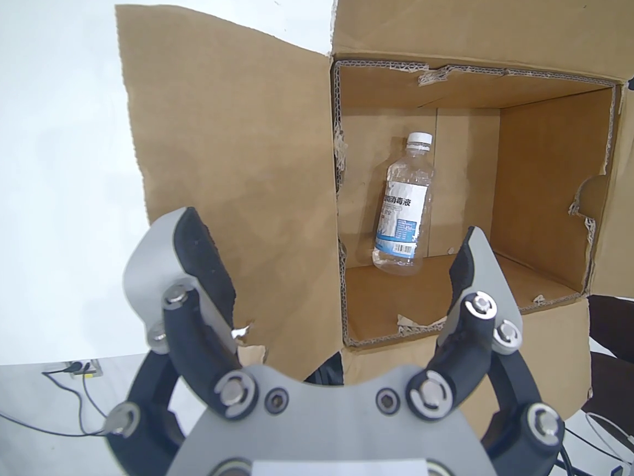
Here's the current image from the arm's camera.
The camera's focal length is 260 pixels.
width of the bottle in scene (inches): 2
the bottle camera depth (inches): 13
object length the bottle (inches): 7
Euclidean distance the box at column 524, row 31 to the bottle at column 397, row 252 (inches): 9
